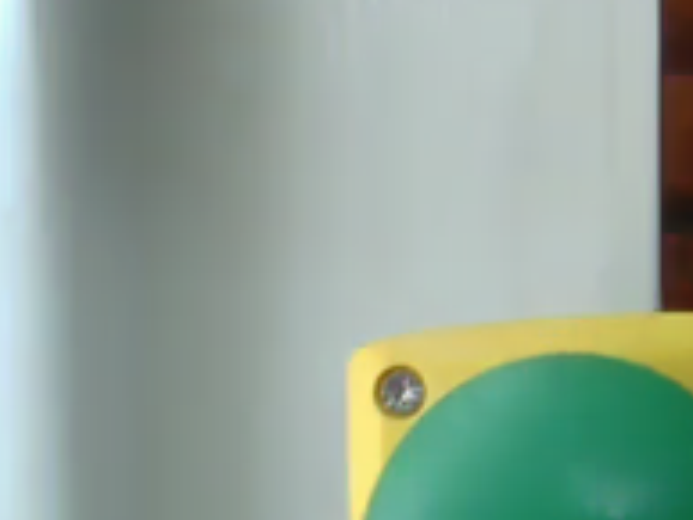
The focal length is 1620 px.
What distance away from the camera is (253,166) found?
0.368 meters

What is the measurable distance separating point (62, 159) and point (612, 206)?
12.5 cm

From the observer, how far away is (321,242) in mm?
367

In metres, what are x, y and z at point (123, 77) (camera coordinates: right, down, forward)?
(-0.049, -0.041, 0.373)

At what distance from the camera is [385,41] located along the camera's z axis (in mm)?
354

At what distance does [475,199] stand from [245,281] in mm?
56

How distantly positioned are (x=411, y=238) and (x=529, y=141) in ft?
0.114

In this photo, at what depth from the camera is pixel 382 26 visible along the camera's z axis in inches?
13.93

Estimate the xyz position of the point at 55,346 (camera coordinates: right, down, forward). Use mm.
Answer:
(-65, 19, 387)

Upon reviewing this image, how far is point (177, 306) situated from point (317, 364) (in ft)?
0.113

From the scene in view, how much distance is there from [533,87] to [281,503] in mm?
112

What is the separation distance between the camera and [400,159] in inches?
14.09

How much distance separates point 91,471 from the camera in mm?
390

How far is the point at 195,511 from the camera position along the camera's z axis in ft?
1.268

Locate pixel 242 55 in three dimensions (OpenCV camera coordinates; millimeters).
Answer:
(-23, -45, 364)

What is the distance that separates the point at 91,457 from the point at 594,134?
0.453ft

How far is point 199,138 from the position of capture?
370mm

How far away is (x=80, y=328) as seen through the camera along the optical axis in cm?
38.5
